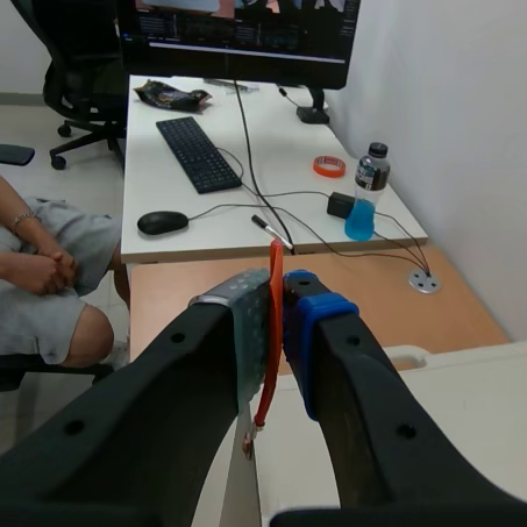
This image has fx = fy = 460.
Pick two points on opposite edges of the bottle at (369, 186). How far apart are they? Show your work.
Real size ~ 22.9 cm
Edge pixels: (356, 240), (380, 143)
Apparent size = sqrt((380 - 356)**2 + (240 - 143)**2) = 100 px
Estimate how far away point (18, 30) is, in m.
2.51
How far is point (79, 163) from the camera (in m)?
2.38
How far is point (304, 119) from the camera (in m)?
1.51
